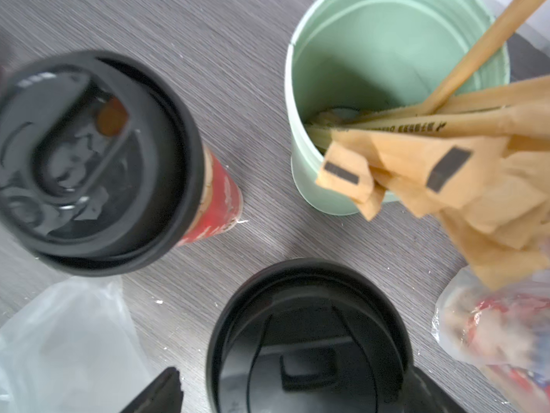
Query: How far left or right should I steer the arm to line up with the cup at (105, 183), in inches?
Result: It comes to 2.9 inches left.
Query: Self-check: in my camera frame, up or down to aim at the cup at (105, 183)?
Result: Looks like up.
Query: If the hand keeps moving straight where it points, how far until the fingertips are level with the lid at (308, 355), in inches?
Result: 0.2 inches or so.
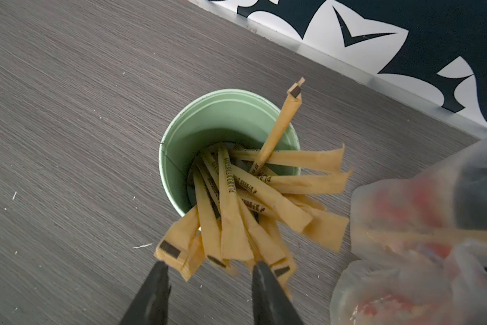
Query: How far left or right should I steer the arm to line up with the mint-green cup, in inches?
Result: It comes to 0.5 inches right.
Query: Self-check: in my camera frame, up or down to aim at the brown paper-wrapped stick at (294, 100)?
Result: Looks like up.
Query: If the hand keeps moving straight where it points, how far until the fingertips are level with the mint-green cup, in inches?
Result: 6.1 inches or so.
